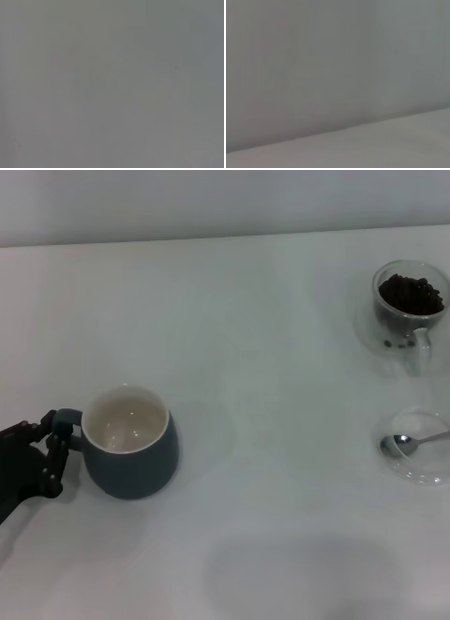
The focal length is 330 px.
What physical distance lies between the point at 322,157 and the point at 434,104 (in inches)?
12.49

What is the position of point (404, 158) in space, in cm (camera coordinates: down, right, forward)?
(10.6, 9.4, 47.7)

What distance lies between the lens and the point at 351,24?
54.5cm

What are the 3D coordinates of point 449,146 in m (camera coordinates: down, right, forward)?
(0.096, 0.171, 0.522)

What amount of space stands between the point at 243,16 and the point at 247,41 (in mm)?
35

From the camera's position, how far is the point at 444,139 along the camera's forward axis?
547mm

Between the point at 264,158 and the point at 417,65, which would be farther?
the point at 417,65

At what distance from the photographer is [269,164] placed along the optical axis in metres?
0.450

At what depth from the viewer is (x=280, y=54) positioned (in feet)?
1.580

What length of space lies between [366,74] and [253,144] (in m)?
0.226

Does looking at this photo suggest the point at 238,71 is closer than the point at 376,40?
Yes

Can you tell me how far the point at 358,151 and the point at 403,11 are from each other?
266mm

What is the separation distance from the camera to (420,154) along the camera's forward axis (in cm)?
49.2

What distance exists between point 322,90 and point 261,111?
105mm

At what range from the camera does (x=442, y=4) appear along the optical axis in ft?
2.115

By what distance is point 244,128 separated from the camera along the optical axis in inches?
19.19

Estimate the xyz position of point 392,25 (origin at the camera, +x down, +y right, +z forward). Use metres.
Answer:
(-0.103, 0.097, 0.595)

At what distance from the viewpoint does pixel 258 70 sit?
46.9 centimetres

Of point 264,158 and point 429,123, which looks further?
point 429,123

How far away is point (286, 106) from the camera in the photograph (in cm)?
51.6

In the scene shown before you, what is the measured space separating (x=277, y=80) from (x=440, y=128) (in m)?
0.299
